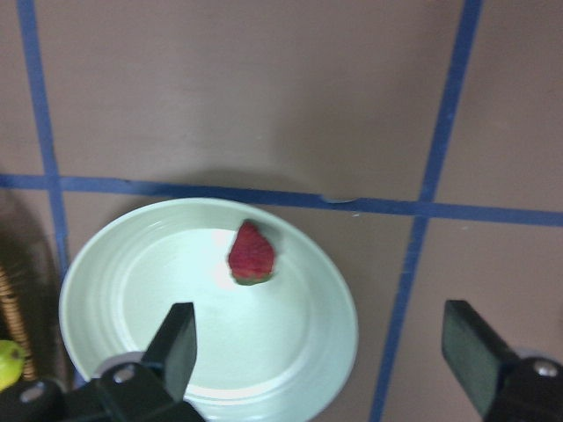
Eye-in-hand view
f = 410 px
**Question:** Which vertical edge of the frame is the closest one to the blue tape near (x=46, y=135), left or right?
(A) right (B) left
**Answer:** B

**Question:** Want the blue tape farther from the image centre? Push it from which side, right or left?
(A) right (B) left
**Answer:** A

